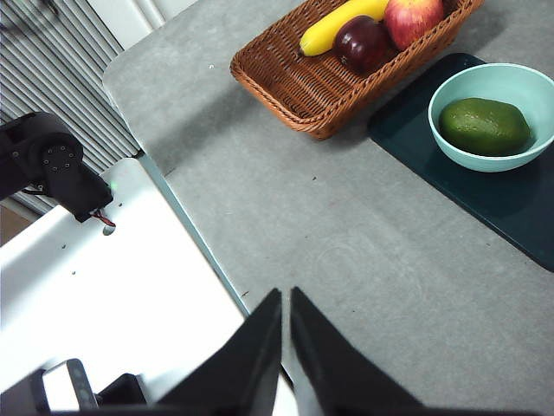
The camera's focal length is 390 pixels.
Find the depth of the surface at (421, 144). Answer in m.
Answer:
0.444 m.
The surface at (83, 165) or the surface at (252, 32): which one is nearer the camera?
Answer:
The surface at (83, 165).
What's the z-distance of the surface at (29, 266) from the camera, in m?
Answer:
0.530 m.
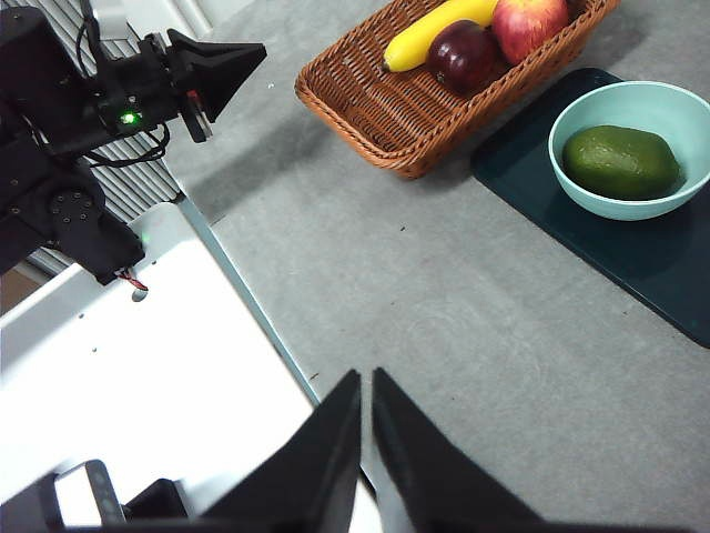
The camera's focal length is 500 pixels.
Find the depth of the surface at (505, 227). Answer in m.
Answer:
0.438 m.
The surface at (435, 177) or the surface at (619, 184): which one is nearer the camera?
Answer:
The surface at (619, 184).
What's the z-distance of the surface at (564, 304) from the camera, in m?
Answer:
0.390 m.
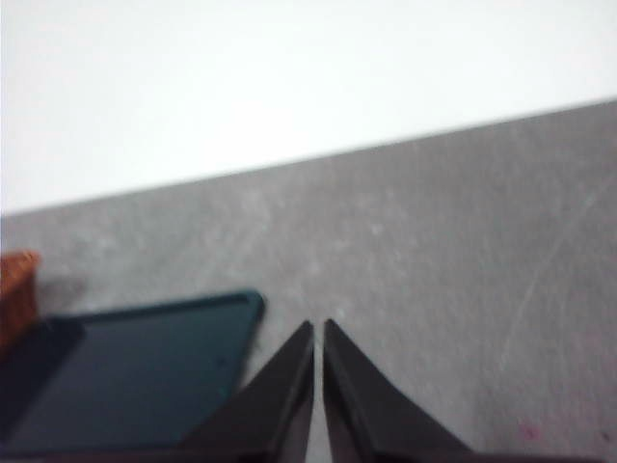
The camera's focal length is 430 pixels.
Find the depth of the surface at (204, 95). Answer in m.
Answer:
0.714 m.
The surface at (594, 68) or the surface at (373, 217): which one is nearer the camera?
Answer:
The surface at (373, 217).
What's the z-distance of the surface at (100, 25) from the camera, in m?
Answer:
0.677 m.
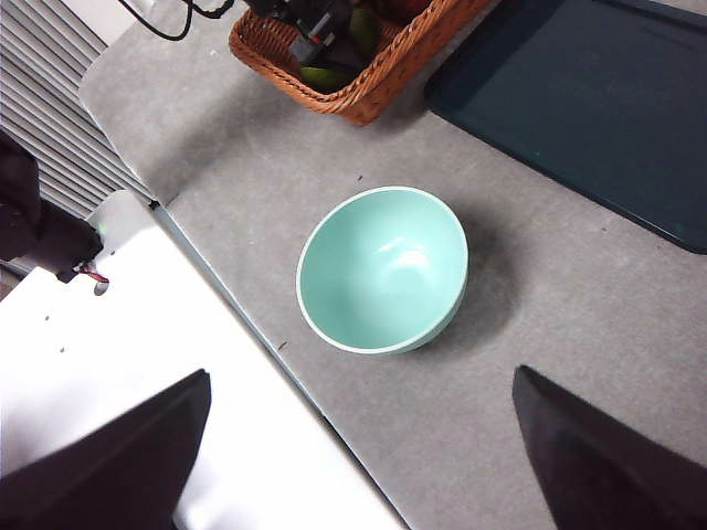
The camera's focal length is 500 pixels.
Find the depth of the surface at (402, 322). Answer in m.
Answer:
0.355 m.
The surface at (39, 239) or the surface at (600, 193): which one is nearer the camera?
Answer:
The surface at (600, 193).
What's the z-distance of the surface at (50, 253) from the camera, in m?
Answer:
0.483 m.
